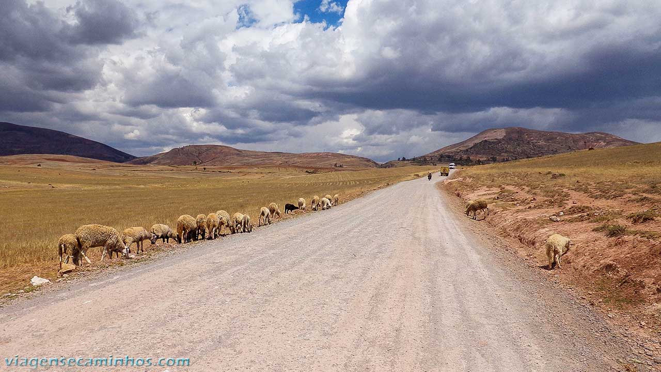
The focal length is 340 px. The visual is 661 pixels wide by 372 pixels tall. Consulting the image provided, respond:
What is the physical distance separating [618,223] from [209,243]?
51.7 feet

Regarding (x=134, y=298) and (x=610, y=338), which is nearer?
(x=610, y=338)

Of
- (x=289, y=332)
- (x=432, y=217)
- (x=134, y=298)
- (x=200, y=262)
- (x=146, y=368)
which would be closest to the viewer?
(x=146, y=368)

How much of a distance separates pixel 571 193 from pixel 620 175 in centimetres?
1988

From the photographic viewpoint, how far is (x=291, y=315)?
20.9 feet

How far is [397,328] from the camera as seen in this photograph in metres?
5.87

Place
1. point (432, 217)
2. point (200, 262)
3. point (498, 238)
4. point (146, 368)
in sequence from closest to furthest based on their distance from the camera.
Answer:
point (146, 368), point (200, 262), point (498, 238), point (432, 217)

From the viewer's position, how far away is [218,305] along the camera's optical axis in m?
6.85

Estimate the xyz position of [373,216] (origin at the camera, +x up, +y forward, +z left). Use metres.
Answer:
(-1.95, 21.73, -2.78)

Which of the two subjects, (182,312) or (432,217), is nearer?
(182,312)

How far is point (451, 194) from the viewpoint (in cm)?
4075

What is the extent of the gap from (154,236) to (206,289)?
372 inches

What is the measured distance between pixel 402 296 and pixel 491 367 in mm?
2776

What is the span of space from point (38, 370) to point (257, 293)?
3.80 meters

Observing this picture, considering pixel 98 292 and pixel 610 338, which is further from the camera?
pixel 98 292

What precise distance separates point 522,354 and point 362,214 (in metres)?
17.9

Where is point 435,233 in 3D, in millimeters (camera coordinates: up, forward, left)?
(-2190, 15461, -4794)

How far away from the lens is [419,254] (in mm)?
11469

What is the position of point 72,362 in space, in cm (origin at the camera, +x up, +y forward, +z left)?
(-246, 471, 360)

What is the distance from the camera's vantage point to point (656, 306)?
659 cm

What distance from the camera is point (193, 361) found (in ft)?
15.5

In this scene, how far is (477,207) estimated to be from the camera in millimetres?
21891

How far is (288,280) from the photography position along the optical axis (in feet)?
28.1
